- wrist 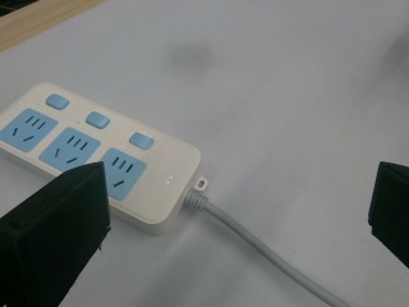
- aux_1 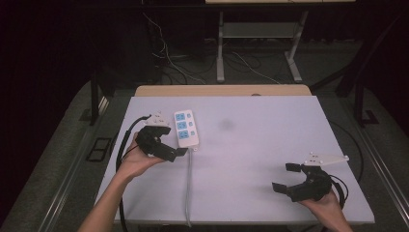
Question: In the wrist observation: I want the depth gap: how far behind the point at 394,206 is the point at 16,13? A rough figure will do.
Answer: roughly 31 centimetres

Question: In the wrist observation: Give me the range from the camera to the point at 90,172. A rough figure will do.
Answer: roughly 8 centimetres

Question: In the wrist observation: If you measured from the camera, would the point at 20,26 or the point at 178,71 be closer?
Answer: the point at 178,71

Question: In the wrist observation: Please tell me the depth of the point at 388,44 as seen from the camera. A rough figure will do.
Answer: roughly 35 centimetres

